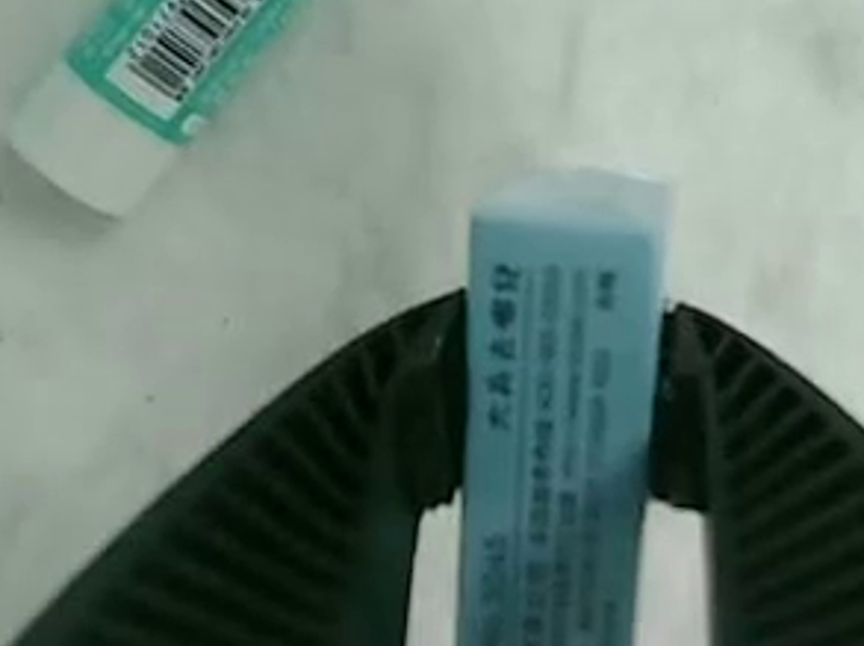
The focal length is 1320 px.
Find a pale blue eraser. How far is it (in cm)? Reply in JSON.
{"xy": [555, 470], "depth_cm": 12.6}
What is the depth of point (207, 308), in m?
0.182
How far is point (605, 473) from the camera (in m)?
0.125
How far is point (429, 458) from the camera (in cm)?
12.1
